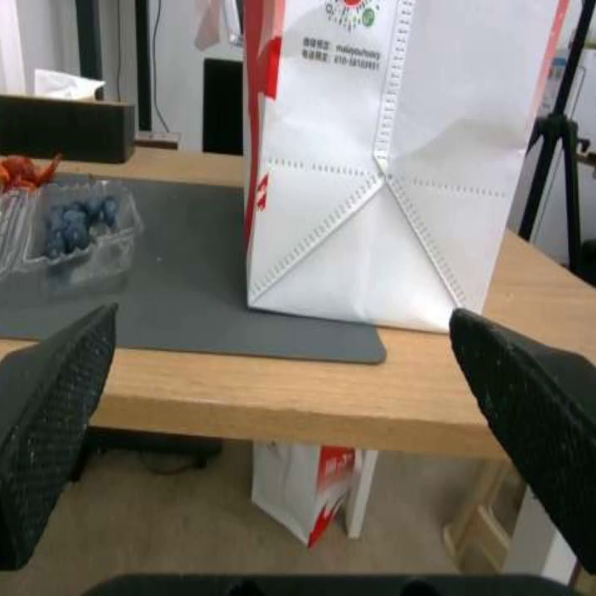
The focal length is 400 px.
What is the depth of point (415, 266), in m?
0.327
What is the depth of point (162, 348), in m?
0.298
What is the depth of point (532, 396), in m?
0.087
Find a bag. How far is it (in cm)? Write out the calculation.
Pixel: (300, 481)
Endpoints: (251, 492), (346, 497)
Span in the image = sqrt((346 - 251)**2 + (497 - 492)**2) = 95 px
True span ~ 27.2 cm
Distance = focal length * true span / span in the image = 400 * 27.2 / 95 = 114.5 cm
